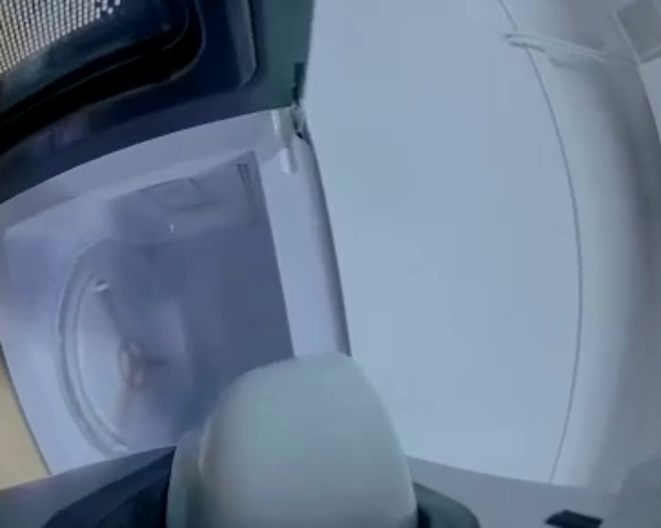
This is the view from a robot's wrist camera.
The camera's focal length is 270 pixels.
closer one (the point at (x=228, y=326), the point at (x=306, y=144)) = the point at (x=306, y=144)
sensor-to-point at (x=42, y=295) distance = 12.9 cm
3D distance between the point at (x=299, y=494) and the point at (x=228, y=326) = 33.0 cm
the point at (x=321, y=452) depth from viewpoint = 7.1 cm
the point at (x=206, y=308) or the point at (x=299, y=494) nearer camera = the point at (x=299, y=494)
